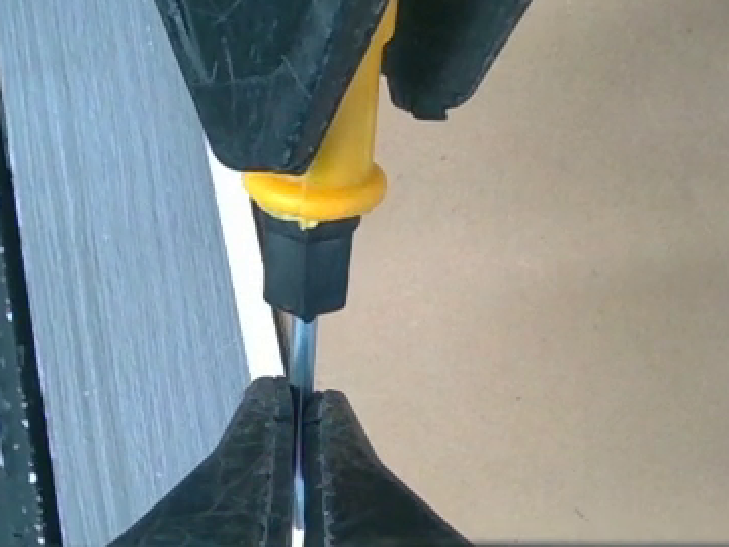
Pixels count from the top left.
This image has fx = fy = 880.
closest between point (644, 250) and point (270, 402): Point (270, 402).
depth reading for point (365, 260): 37.3 cm.
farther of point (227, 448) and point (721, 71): Point (721, 71).
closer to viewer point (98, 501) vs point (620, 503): Point (620, 503).
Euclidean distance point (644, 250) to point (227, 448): 27.0 cm.
